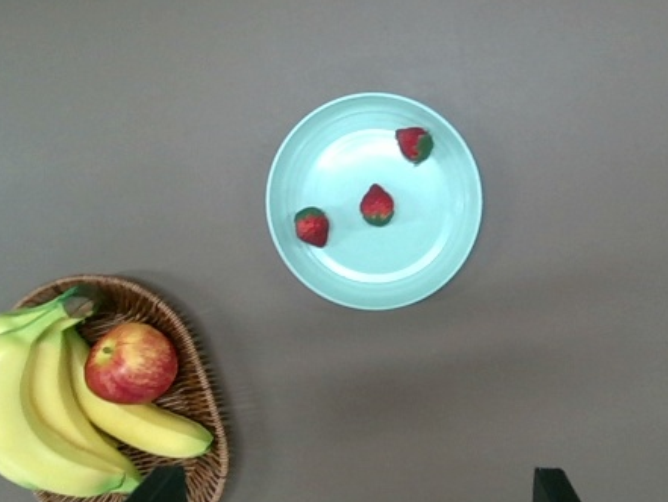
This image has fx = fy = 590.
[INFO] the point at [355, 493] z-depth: 592 mm.
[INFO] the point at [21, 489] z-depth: 641 mm.
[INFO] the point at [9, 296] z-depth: 619 mm.
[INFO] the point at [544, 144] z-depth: 532 mm.
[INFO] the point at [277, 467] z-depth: 600 mm.
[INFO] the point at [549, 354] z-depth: 550 mm.
